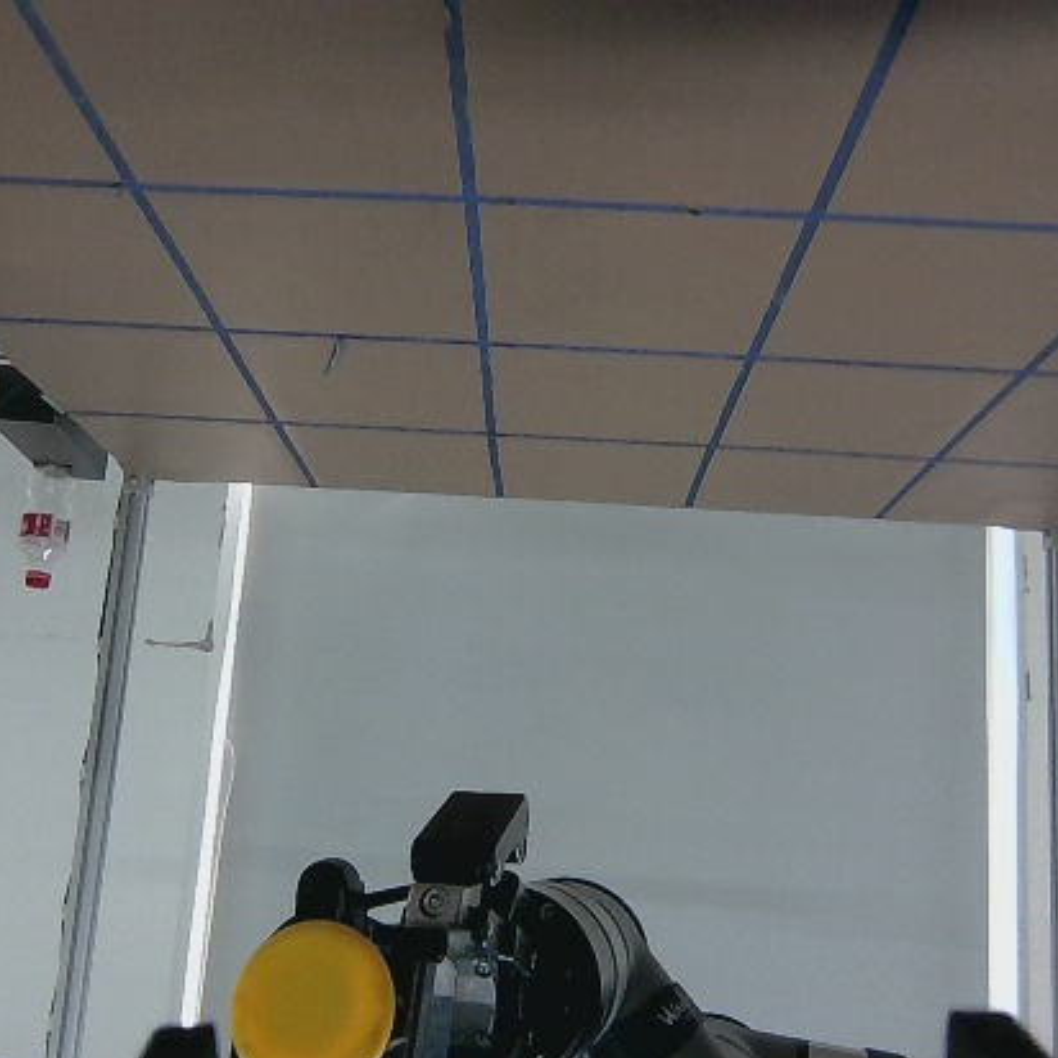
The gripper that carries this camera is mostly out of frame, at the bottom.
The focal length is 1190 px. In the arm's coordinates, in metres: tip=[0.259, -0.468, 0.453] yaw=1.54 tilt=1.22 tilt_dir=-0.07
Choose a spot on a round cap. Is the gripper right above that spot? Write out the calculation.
Round cap: pixel (314, 1000)
Where the gripper would land: above the picture
Error right in the picture ~ -0.073 m
Error up in the picture ~ -0.261 m
Picture right, in the arm's axes = (cos(yaw), sin(yaw)) = (cos(1.54), sin(1.54)) = (0.031, 1.000)
Picture up, in the arm's axes = (-sin(yaw), cos(yaw)) = (-1.000, 0.031)
Move = error right * picture right + error up * picture up = -0.073 * (0.031, 1.000) + (-0.261) * (-1.000, 0.031) = (0.259, -0.081) m
Goal = tip + move = (0.259, -0.468) + (0.259, -0.081) = (0.518, -0.549) m
Distance to move = sqrt(0.259**2 + (-0.081)**2) = 0.271 m
Lined up (within 0.02 m)? 0.271 >= 0.02, so no
